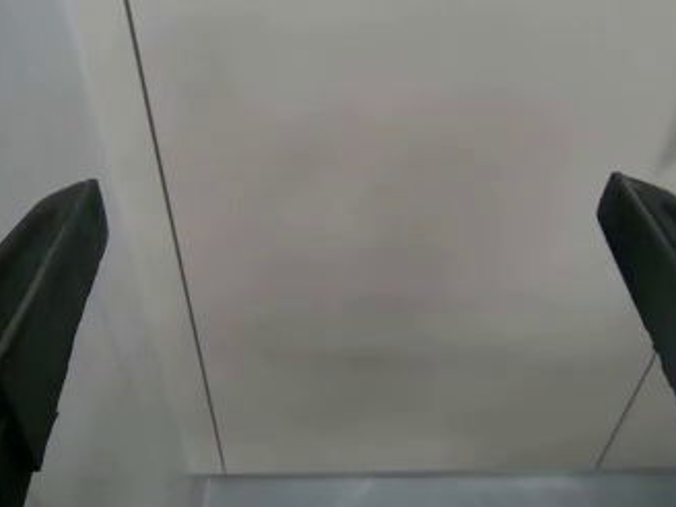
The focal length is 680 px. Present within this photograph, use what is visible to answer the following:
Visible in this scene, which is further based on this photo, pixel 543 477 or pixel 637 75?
pixel 543 477

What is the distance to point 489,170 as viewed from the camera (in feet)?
1.523

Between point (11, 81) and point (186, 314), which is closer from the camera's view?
point (11, 81)

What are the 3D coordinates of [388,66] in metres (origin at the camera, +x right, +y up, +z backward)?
(0.029, 0.113, -0.407)

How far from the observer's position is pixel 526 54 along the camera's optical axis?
406mm

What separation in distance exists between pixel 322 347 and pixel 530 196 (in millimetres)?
222

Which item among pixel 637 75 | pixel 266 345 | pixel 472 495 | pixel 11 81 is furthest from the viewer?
pixel 472 495

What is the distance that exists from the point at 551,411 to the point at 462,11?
448 millimetres

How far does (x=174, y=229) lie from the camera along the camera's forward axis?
1.607 ft

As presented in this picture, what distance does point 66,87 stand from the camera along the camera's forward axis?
14.51 inches

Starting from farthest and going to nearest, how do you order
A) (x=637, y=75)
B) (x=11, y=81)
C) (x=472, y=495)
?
(x=472, y=495)
(x=637, y=75)
(x=11, y=81)

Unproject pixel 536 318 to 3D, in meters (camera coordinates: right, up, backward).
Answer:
(0.165, -0.055, -0.576)

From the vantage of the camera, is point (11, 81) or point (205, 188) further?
point (205, 188)

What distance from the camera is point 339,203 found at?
47.8cm

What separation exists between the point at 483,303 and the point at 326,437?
240 millimetres

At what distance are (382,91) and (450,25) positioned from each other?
0.057m

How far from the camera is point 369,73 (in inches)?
16.08

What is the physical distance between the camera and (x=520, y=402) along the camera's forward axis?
67.1cm

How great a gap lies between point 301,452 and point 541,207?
0.380m

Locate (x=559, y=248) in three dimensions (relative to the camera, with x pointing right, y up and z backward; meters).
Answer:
(0.166, 0.004, -0.518)

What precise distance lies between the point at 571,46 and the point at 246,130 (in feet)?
0.677

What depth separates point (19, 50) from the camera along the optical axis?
303mm

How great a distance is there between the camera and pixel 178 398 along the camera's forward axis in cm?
62.9
